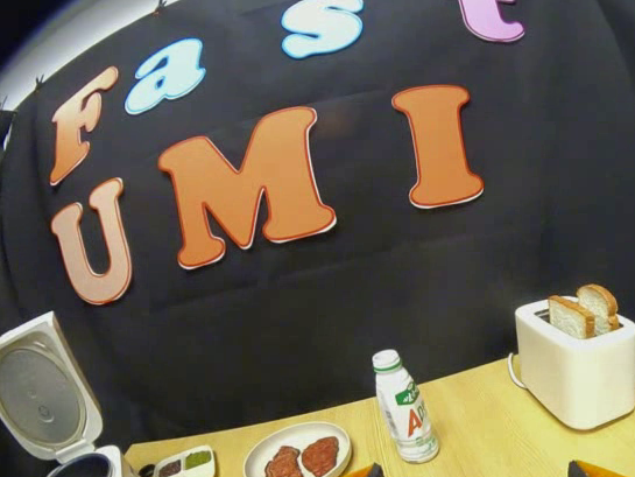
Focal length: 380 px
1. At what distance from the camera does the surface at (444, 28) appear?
74.1 centimeters
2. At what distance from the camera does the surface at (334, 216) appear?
75.0 centimeters
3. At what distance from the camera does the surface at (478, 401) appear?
50.4 centimeters
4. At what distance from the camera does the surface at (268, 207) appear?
76.2 centimeters
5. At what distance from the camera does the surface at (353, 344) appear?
75.5 centimeters
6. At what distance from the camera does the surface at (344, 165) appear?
74.8 centimeters
